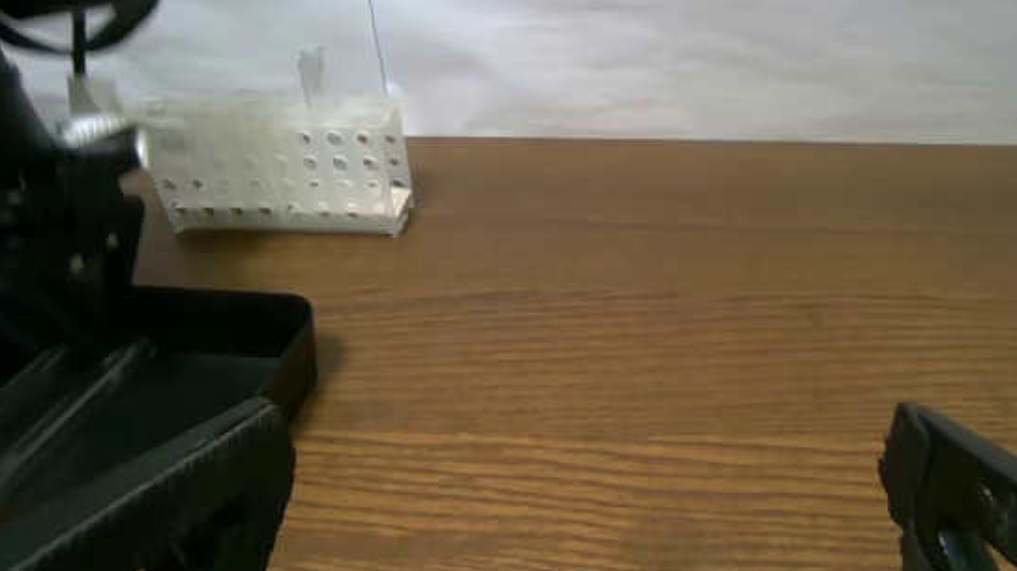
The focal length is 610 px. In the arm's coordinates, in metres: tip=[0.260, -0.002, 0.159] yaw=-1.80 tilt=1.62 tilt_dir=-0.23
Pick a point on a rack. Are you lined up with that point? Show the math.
Rack: pixel (280, 171)
Where the gripper would land if lowered straight down: below the picture
Offset right in the picture ≈ -0.249 m
Offset up in the picture ≈ 0.327 m
Picture right, in the arm's axes = (cos(yaw), sin(yaw)) = (cos(-1.80), sin(-1.80)) = (-0.227, -0.974)
Picture up, in the arm's axes = (-sin(yaw), cos(yaw)) = (0.974, -0.227)
Move = offset right × picture right + offset up × picture up = -0.249 × (-0.227, -0.974) + 0.327 × (0.974, -0.227) = (0.375, 0.168) m
Target = tip + move = (0.260, -0.002) + (0.375, 0.168) = (0.635, 0.166) m
Length of the move = √(0.375² + 0.168²) = 0.411 m
Lined up (within 0.02 m)? 0.411 ≥ 0.02, so no
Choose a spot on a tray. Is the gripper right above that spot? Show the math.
Tray: pixel (167, 375)
Where the gripper would land if lowered straight down: below the picture
Offset right in the picture ≈ -0.245 m
Offset up in the picture ≈ 0.166 m
Picture right, in the arm's axes = (cos(yaw), sin(yaw)) = (cos(-1.80), sin(-1.80)) = (-0.227, -0.974)
Picture up, in the arm's axes = (-sin(yaw), cos(yaw)) = (0.974, -0.227)
Move = offset right × picture right + offset up × picture up = -0.245 × (-0.227, -0.974) + 0.166 × (0.974, -0.227) = (0.217, 0.201) m
Target = tip + move = (0.260, -0.002) + (0.217, 0.201) = (0.477, 0.199) m
Length of the move = √(0.217² + 0.201²) = 0.296 m
Lined up (within 0.02 m)? 0.296 ≥ 0.02, so no
